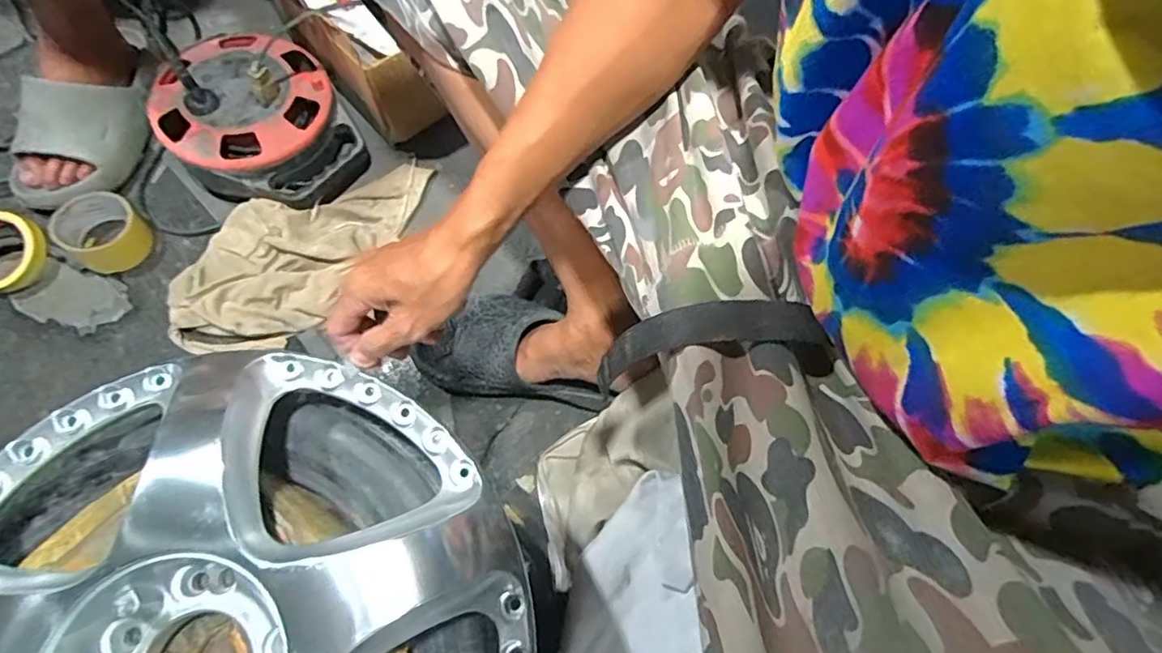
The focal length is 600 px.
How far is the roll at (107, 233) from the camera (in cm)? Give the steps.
Edges: (47, 233), (154, 233)
Physical span ≈ 12.6 cm
Span in the image = 154 − 47 = 107 px
Depth = focal length × physical span / span in the image = 600 × 12.6 / 107 = 70.7 cm
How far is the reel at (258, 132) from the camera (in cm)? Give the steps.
Edges: (151, 129), (355, 129)
Physical span ≈ 24.9 cm
Span in the image = 355 − 151 = 204 px
Depth = focal length × physical span / span in the image = 600 × 24.9 / 204 = 73.2 cm
